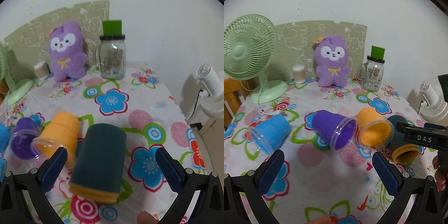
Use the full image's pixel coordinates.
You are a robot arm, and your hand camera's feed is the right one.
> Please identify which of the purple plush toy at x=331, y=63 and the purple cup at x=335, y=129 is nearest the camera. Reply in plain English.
Of the purple plush toy at x=331, y=63 and the purple cup at x=335, y=129, the lower depth value goes to the purple cup.
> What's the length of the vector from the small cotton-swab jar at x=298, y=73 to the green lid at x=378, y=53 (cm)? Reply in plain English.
Going straight from the small cotton-swab jar at x=298, y=73 to the green lid at x=378, y=53 covers 33.1 centimeters.
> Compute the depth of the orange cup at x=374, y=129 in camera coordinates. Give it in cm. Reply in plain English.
In camera coordinates, the orange cup at x=374, y=129 has a depth of 23.2 centimeters.
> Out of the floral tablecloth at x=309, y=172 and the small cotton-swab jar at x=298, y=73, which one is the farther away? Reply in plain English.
Given the floral tablecloth at x=309, y=172 and the small cotton-swab jar at x=298, y=73, the farther one from the lens is the small cotton-swab jar.
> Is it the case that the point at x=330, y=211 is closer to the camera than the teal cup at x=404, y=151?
Yep.
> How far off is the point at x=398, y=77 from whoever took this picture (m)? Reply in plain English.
The z-distance from the camera to the point at x=398, y=77 is 0.573 meters.
